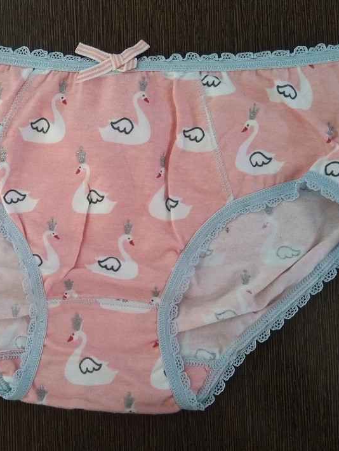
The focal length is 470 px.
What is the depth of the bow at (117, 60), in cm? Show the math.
Edge pixels: (75, 51), (149, 48)
Real size ~ 4.8 cm
Apparent size = sqrt((149 - 75)**2 + (51 - 48)**2) = 74 px
Distance from the camera = focal length * real size / apparent size = 470 * 4.8 / 74 = 30.5 cm
